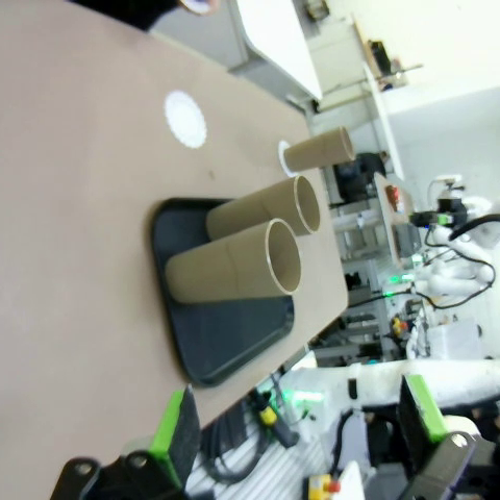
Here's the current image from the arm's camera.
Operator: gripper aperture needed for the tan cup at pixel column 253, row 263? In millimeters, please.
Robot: 72
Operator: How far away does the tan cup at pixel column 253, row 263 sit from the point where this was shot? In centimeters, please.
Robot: 39.1
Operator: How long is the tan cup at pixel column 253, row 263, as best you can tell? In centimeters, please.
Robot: 16.6
